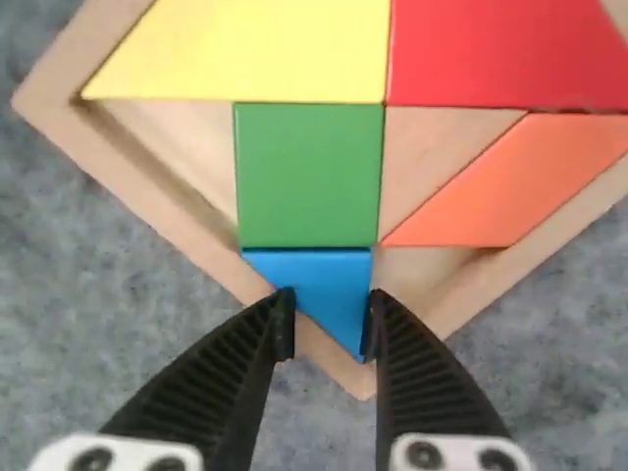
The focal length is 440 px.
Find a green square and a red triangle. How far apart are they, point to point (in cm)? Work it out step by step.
Green square: pixel (308, 159), depth ~ 10.6 cm
Red triangle: pixel (550, 54), depth ~ 10.0 cm
Difference in the image plane ~ 5.9 cm
Depth difference = 10.6 - 10.0 = 0.6 cm
Distance = sqrt(difference in the image plane**2 + depth difference**2) = sqrt(5.9**2 + 0.6**2) = 5.9 cm
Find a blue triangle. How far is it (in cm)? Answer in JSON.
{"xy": [330, 280], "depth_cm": 11.8}
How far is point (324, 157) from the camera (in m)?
0.11
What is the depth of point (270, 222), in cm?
11.1
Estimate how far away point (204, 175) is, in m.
0.11
